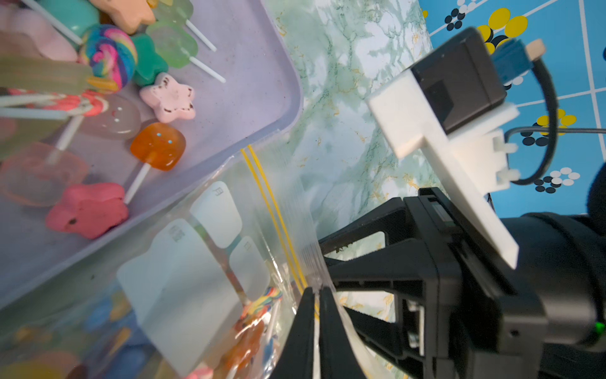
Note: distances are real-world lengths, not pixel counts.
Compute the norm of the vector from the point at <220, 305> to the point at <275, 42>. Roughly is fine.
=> Best guess: 17 cm.
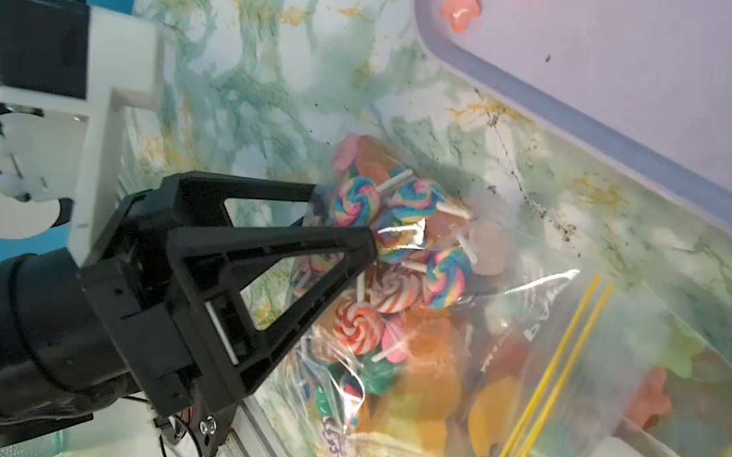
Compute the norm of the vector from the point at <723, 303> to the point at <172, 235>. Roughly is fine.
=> Best guess: 20 cm.
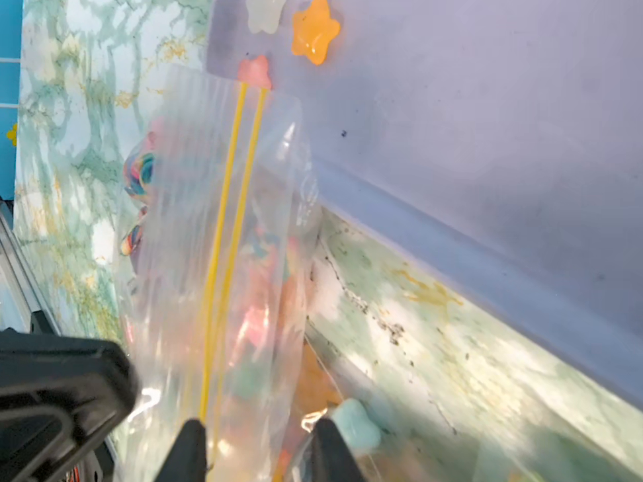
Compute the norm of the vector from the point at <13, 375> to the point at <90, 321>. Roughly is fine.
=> Best guess: 29 cm.
